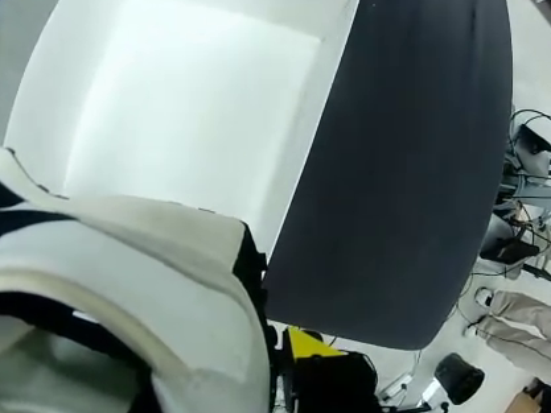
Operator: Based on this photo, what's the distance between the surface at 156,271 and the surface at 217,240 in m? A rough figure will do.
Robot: 0.04 m
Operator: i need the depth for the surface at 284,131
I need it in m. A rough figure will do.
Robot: 0.35 m
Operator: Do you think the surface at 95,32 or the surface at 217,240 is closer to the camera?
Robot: the surface at 217,240
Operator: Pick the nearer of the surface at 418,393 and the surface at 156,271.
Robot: the surface at 156,271
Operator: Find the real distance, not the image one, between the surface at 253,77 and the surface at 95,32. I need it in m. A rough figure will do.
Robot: 0.23 m
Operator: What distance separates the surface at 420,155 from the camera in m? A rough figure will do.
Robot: 0.38 m
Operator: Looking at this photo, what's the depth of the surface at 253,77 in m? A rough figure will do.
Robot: 0.34 m
